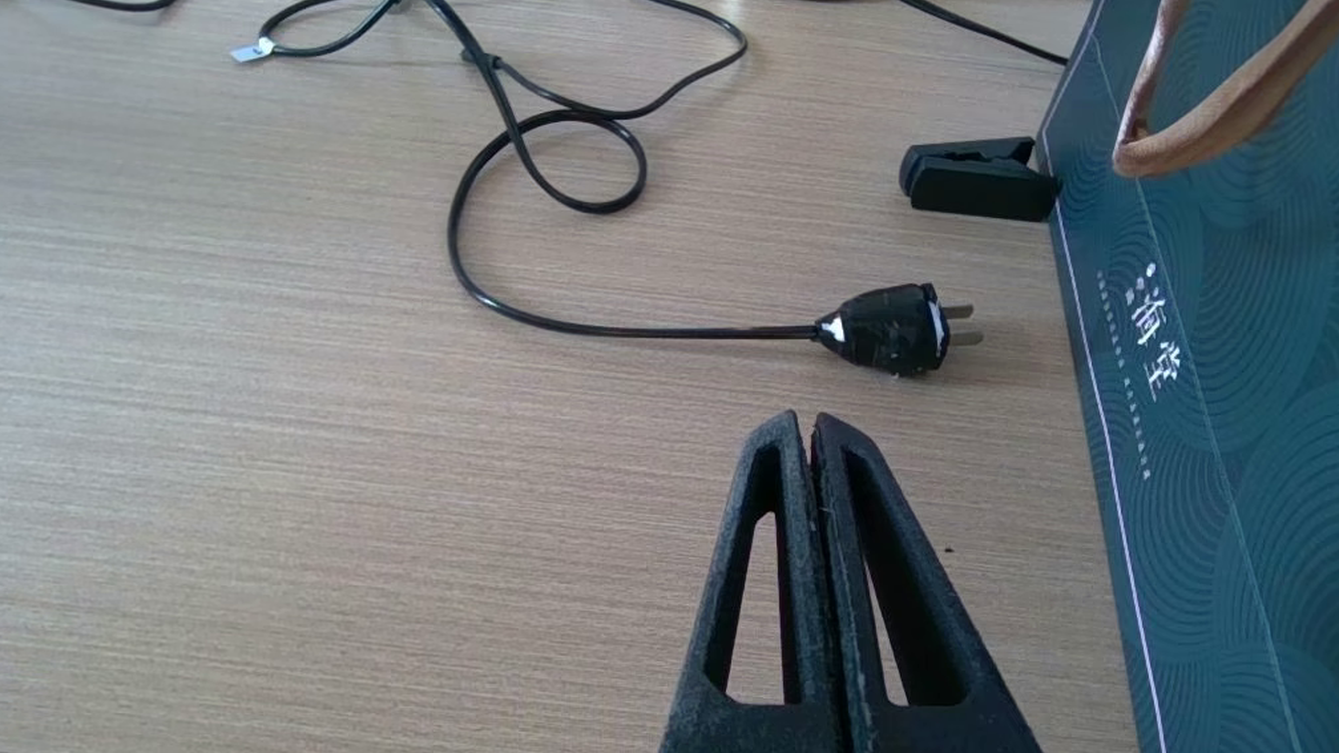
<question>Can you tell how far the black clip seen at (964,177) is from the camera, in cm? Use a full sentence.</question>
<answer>Looking through the camera, the black clip seen at (964,177) is about 27.8 cm away.</answer>
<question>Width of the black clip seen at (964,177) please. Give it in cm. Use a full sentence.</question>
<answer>The width of the black clip seen at (964,177) is 2.4 cm.</answer>
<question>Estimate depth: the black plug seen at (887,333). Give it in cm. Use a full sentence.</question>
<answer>Measured from the camera, the black plug seen at (887,333) is 24.3 cm away.</answer>
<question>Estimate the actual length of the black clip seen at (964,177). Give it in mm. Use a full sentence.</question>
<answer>The maximum extent of the black clip seen at (964,177) is roughly 51 mm.</answer>
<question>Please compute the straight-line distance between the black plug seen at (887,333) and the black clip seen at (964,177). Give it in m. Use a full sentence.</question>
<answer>The vector from the black plug seen at (887,333) to the black clip seen at (964,177) has a length of 0.073 m.</answer>
